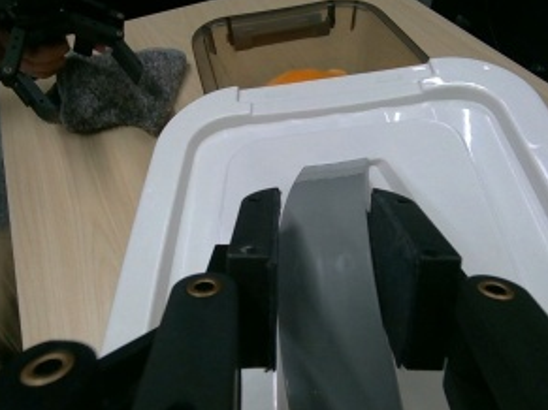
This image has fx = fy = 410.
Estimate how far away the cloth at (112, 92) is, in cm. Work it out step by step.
Actual span ≈ 14.1 cm
Edges: (49, 92), (177, 92)
Span in pixels = 177 - 49 = 128 px
Depth = focal length · actual span / span in pixels = 410 · 14.1 / 128 = 45.2 cm
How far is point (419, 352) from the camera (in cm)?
7.4
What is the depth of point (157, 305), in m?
0.133
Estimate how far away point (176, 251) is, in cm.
16.2
